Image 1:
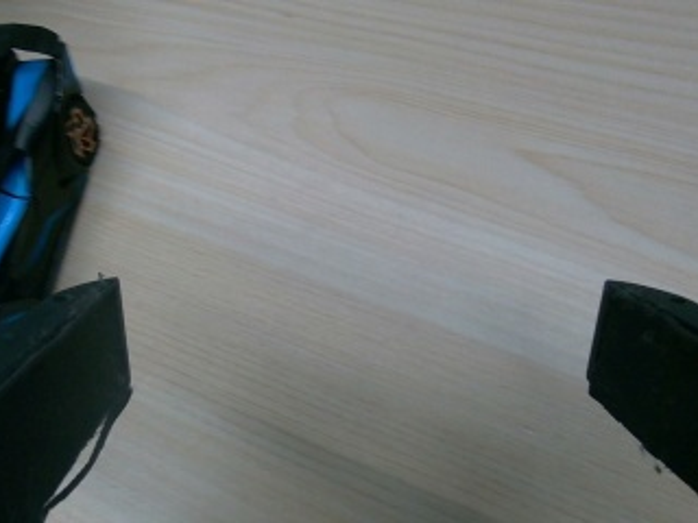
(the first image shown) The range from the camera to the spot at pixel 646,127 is 0.17 metres.
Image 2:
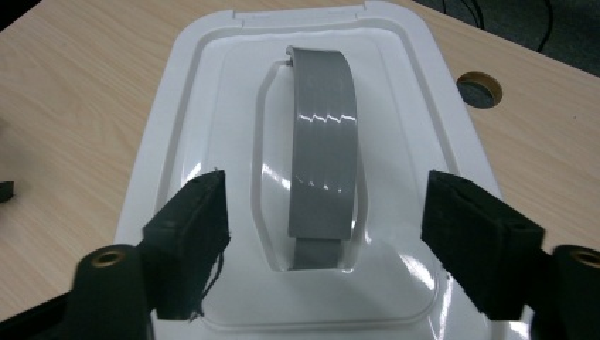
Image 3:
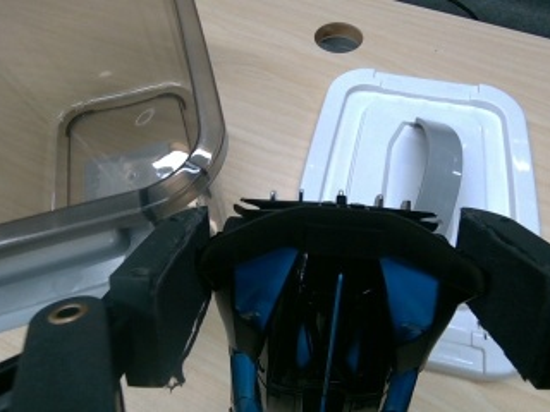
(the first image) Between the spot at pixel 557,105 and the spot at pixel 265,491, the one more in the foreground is the spot at pixel 265,491.
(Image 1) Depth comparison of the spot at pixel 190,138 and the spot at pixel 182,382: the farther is the spot at pixel 190,138.
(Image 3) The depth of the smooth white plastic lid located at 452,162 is 0.24 metres.
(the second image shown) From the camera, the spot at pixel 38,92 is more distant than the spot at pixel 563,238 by 0.09 metres.
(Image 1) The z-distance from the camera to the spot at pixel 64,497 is 0.12 metres.
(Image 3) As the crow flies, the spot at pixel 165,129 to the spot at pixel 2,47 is 0.13 metres.
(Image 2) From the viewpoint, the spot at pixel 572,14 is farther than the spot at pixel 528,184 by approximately 0.89 metres.
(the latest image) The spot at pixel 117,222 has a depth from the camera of 0.14 metres.
